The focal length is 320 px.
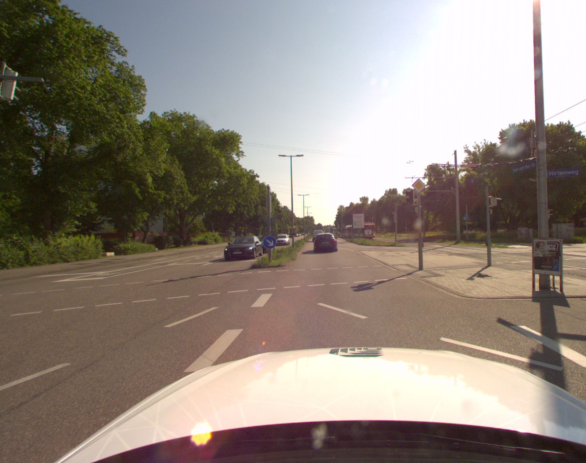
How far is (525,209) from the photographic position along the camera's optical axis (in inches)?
1963

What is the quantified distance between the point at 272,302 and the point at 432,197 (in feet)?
188

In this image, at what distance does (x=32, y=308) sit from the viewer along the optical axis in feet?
27.8

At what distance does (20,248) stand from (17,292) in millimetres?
12393

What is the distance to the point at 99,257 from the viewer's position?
92.5 feet

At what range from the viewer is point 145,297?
8.83m

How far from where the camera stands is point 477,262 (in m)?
13.8

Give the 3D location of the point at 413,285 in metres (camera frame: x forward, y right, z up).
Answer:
(8.41, 3.36, -1.47)

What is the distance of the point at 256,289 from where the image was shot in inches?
346

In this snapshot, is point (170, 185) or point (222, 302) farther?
point (170, 185)

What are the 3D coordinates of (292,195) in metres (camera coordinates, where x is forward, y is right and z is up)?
(30.51, 0.21, 3.31)

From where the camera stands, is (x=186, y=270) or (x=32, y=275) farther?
(x=32, y=275)

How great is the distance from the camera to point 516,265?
40.8 ft

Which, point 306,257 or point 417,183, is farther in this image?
point 306,257

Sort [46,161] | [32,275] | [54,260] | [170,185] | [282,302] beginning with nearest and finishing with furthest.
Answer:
[282,302] → [32,275] → [54,260] → [46,161] → [170,185]

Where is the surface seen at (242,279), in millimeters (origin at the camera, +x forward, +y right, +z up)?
(10935, -1511, -1527)

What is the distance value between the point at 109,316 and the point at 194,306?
146 centimetres

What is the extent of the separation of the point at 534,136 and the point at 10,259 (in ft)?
83.8

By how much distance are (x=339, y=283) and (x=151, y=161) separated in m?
24.9

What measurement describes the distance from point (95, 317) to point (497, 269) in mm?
12065

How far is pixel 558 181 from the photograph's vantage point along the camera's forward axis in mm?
39598

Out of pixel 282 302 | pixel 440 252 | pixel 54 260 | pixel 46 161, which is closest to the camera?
pixel 282 302

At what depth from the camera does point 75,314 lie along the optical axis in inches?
290
